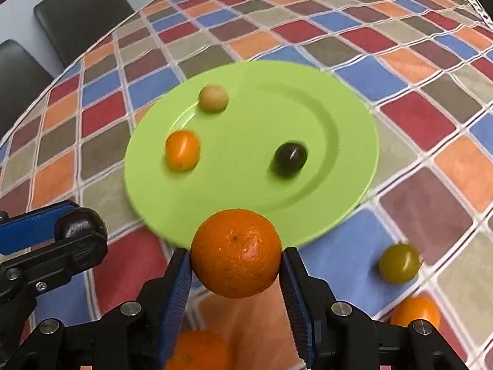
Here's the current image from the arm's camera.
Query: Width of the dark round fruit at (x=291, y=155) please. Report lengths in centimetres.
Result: 2.4 centimetres.
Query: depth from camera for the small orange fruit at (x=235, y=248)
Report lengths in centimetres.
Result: 10.9 centimetres.
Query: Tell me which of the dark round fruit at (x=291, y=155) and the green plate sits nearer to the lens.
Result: The dark round fruit.
